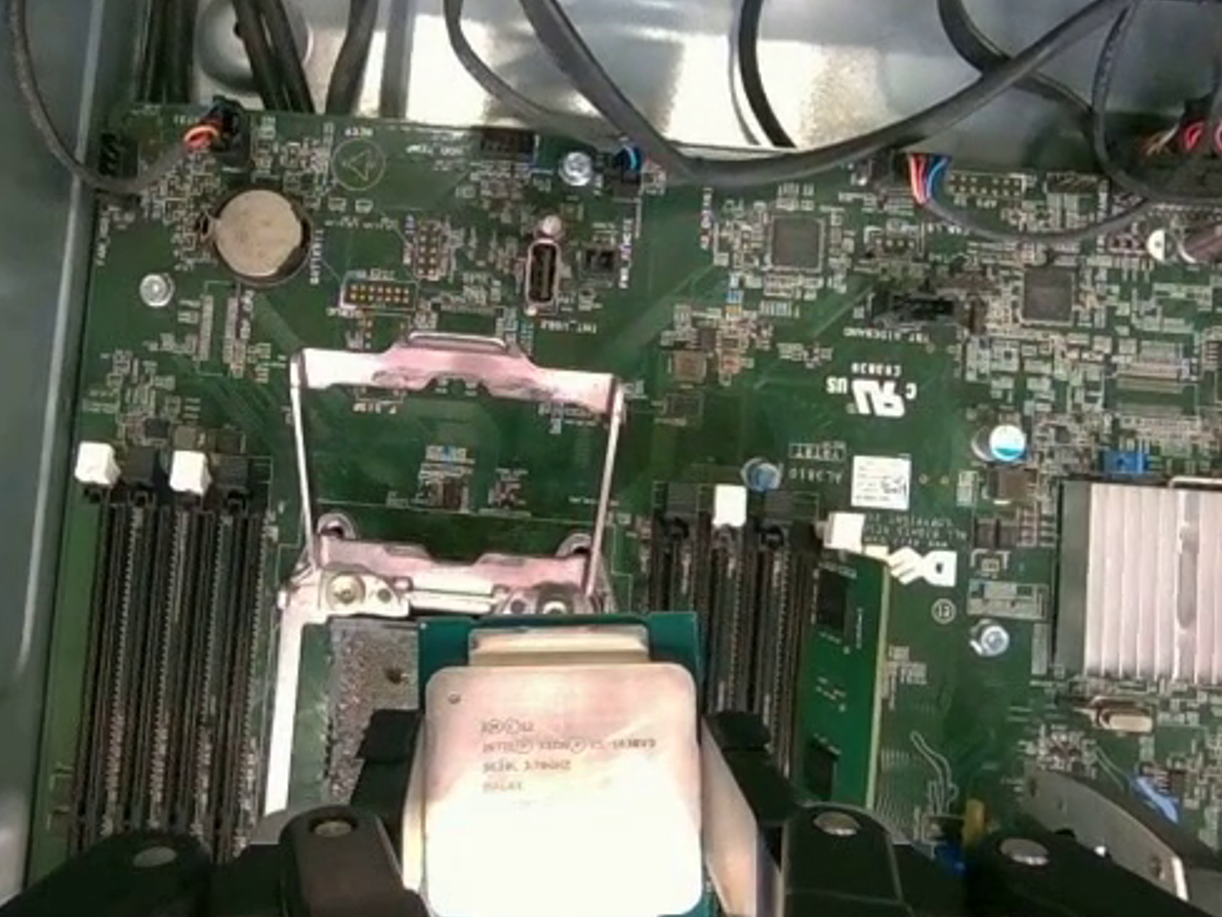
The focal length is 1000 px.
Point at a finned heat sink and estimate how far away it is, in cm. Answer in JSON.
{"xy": [1173, 582], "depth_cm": 20.9}
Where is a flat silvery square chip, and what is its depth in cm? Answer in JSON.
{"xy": [549, 780], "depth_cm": 15.4}
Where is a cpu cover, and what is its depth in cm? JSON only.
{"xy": [456, 364], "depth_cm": 22.4}
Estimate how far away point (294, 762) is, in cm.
22.1
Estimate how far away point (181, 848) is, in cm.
10.5
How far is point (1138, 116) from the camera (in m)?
0.236
